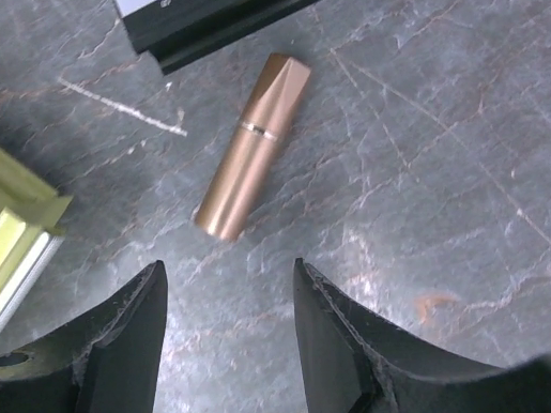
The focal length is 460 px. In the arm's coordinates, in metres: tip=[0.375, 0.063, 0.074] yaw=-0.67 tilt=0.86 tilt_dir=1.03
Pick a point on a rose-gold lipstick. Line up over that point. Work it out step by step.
Rose-gold lipstick: pixel (263, 128)
Going straight down, the gripper lands at: (250, 251)
Error right in the image ≈ 0.008 m
Error up in the image ≈ 0.053 m
Image right, in the arm's axes = (cos(yaw), sin(yaw)) = (cos(-0.67), sin(-0.67)) = (0.784, -0.621)
Image up, in the arm's axes = (-sin(yaw), cos(yaw)) = (0.621, 0.784)
Move = error right * image right + error up * image up = 0.008 * (0.784, -0.621) + 0.053 * (0.621, 0.784) = (0.039, 0.037) m
New position = tip + move = (0.375, 0.063) + (0.039, 0.037) = (0.414, 0.100) m
Length of the move = sqrt(0.039^2 + 0.037^2) = 0.054 m
Already lined up (within 0.02 m)? 0.054 >= 0.02, so no
